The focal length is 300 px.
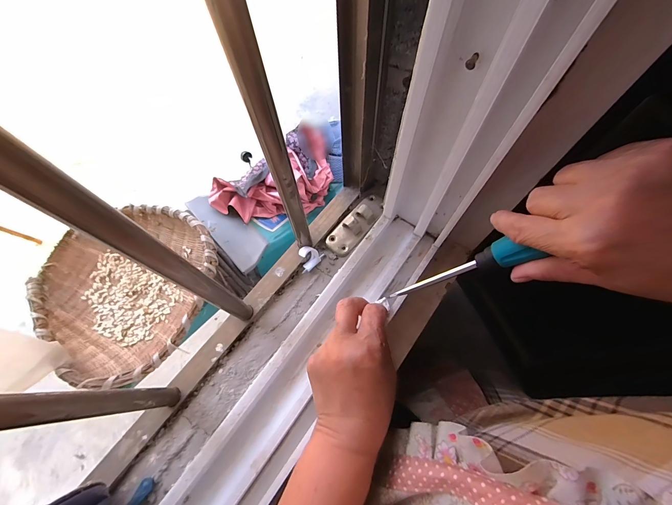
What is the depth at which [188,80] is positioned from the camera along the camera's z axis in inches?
33.53

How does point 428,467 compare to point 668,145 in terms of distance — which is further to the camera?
point 428,467

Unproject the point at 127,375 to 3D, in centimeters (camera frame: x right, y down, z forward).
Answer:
(-40.3, 23.7, 57.9)

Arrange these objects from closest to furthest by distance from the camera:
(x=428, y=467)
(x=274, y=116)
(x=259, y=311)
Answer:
(x=274, y=116), (x=428, y=467), (x=259, y=311)

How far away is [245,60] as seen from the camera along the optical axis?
16.4 centimetres

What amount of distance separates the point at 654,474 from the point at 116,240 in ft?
1.092

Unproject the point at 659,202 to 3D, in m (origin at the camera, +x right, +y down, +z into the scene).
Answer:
(0.161, -0.025, 0.149)

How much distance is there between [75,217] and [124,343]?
69.5 centimetres

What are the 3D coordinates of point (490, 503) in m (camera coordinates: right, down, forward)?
(0.103, 0.167, 0.200)

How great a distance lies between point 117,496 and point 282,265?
0.912 ft

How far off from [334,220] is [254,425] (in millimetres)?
254

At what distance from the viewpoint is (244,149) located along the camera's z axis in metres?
1.001

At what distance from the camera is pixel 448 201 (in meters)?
0.323

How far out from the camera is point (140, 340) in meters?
0.687

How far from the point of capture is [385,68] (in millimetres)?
272

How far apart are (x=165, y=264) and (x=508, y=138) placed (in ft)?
0.801

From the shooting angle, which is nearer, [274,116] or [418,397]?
[274,116]

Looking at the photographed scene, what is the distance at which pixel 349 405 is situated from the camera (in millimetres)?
250

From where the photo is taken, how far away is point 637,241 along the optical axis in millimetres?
152

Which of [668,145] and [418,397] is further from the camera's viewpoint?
[418,397]

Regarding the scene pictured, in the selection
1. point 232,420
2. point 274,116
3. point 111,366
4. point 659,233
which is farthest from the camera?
point 111,366

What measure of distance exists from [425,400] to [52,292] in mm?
843

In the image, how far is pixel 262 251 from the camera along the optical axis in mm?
750
